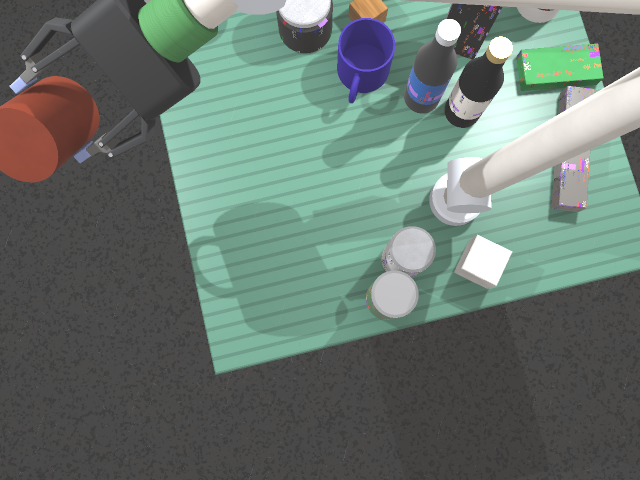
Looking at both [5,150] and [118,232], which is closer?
[5,150]

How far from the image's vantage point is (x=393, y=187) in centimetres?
103.5

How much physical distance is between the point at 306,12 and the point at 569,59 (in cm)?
43.3

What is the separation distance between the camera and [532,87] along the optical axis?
104.6 cm

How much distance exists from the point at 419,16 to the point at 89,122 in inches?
23.84

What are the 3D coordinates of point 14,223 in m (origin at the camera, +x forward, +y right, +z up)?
(1.708, -0.816, 0.044)

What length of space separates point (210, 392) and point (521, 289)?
92.4 cm

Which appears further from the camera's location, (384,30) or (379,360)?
(379,360)

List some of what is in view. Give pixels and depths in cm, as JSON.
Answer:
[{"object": "block", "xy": [368, 10], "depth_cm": 103.3}, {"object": "mug", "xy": [365, 53], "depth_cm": 106.5}]

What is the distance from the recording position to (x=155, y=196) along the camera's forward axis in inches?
67.61

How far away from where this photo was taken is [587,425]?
1.623m

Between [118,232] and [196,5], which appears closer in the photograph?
[196,5]

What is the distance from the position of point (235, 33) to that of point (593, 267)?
698 mm

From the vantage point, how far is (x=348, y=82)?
1036 millimetres

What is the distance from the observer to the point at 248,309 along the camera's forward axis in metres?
1.006

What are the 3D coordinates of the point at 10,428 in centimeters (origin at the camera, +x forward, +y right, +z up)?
(162.8, -78.8, -48.0)

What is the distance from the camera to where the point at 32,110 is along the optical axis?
0.655 meters

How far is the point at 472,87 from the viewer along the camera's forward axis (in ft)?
2.971
